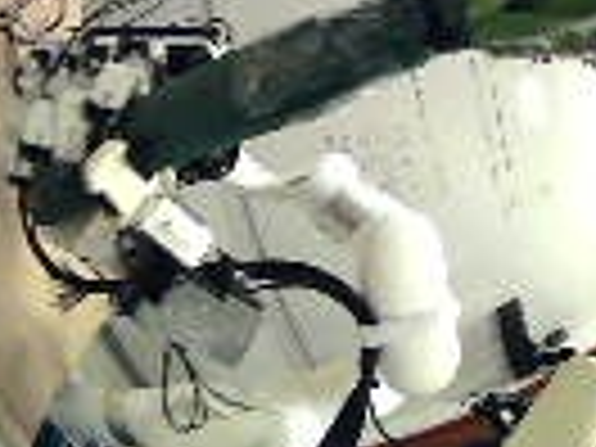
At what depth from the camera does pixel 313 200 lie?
1.607ft

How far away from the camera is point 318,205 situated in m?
0.490

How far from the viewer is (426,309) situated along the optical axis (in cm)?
41.4

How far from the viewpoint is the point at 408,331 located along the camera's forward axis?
0.415m

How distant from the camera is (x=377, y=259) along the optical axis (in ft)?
1.440
